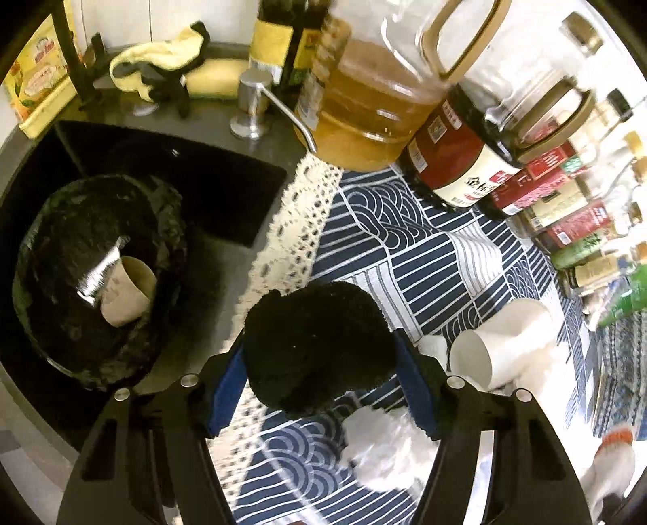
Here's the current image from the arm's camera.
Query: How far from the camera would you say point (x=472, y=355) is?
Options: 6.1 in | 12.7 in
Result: 6.1 in
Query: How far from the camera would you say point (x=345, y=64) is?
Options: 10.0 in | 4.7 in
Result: 4.7 in
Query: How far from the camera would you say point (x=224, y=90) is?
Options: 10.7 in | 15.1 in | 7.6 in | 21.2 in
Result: 7.6 in
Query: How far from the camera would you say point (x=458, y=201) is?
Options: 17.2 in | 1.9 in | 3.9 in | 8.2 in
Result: 8.2 in
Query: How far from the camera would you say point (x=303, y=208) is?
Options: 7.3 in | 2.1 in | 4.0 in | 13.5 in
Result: 7.3 in
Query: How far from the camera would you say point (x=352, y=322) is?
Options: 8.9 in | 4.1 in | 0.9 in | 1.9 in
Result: 4.1 in
